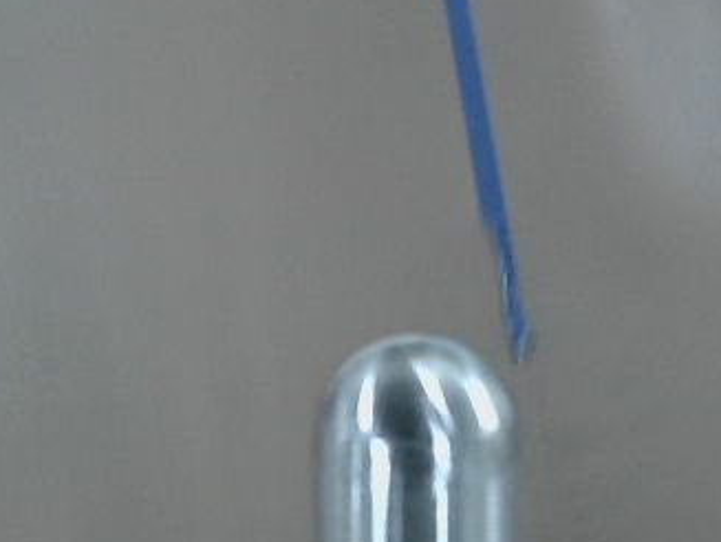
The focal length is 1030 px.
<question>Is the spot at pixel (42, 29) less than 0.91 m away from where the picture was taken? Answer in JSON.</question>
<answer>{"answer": true}</answer>
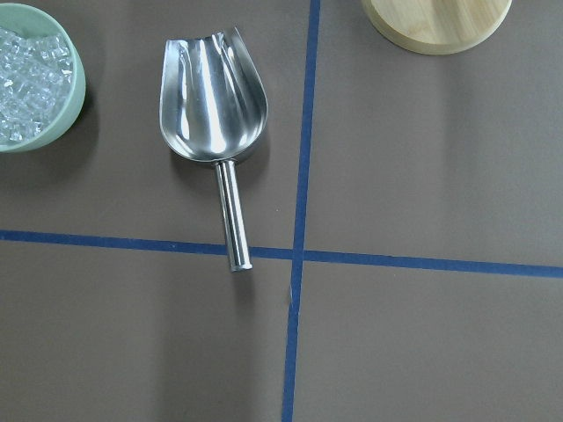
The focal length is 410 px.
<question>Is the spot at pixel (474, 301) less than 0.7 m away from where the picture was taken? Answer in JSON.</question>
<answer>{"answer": true}</answer>
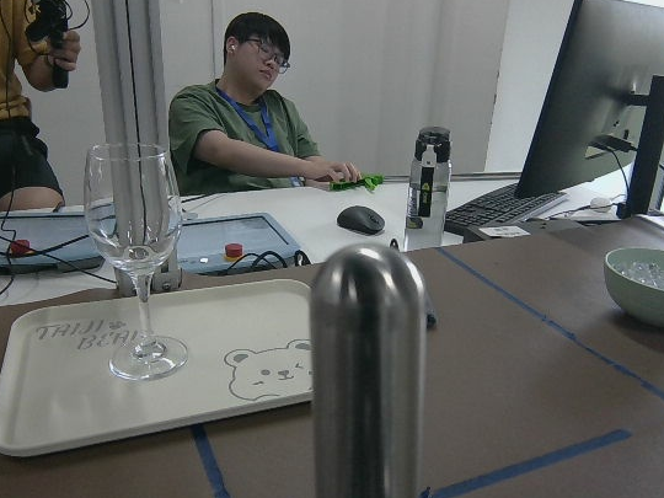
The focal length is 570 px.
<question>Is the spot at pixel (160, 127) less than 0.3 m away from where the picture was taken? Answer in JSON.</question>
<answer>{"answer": false}</answer>
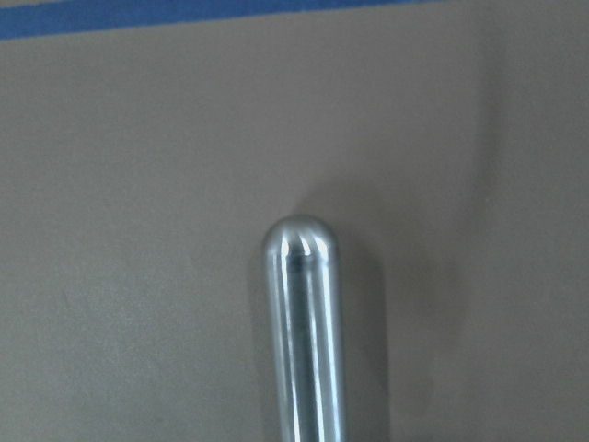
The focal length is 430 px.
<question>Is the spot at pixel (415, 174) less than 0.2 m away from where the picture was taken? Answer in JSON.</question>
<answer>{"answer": true}</answer>
